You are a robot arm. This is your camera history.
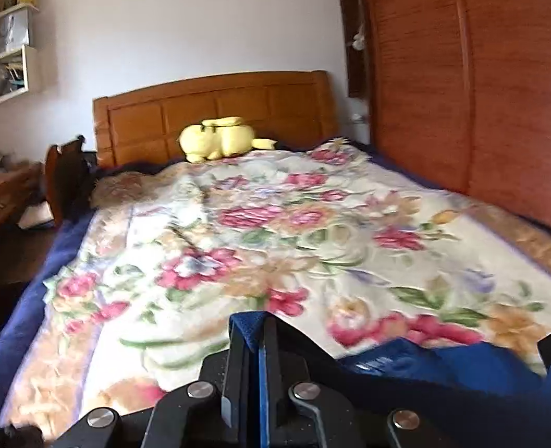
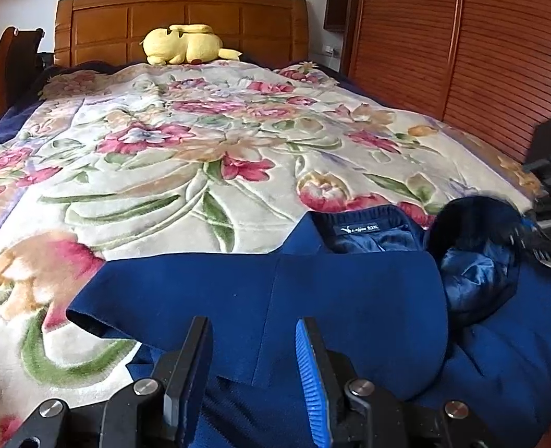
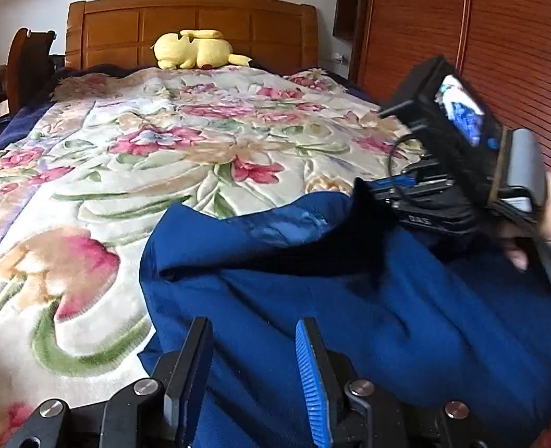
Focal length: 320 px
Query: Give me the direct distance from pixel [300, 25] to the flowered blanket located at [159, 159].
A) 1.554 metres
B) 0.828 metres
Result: A
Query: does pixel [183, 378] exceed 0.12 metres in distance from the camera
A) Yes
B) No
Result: B
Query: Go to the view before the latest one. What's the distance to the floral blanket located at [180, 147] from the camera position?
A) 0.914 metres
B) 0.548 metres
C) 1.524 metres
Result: B
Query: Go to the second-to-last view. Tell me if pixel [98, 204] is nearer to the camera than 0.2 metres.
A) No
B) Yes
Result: A
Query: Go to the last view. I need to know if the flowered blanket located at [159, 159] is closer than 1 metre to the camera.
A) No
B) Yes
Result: B
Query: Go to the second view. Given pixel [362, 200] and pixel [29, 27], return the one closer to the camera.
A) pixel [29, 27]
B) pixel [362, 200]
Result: B
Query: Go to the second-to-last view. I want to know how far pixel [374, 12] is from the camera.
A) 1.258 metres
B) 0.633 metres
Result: A
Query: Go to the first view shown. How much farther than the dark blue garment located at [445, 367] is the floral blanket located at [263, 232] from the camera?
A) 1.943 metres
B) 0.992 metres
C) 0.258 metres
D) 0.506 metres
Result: D
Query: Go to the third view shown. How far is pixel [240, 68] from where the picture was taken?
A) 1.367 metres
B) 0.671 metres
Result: A
